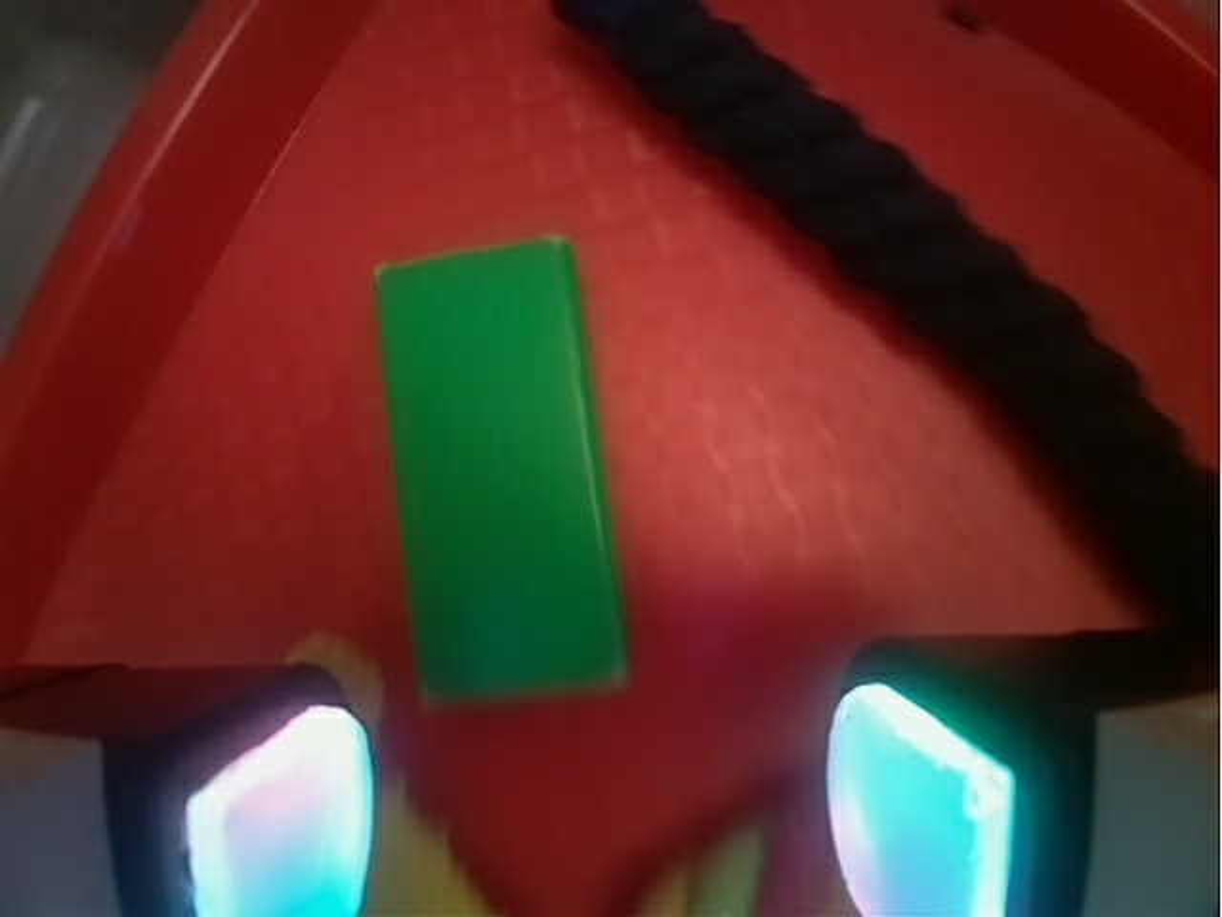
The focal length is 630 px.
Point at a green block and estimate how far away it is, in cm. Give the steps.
Position in the image: (493, 434)
Endpoints: (471, 254), (526, 693)
Size in pixels = sqrt((526 - 471)^2 + (693 - 254)^2) = 442 px
Actual size: about 6.3 cm
Distance from the camera = focal length * actual size / size in pixels = 630 * 6.3 / 442 = 9.0 cm
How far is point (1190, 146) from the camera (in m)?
0.094
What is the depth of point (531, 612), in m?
0.087
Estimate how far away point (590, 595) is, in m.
0.087
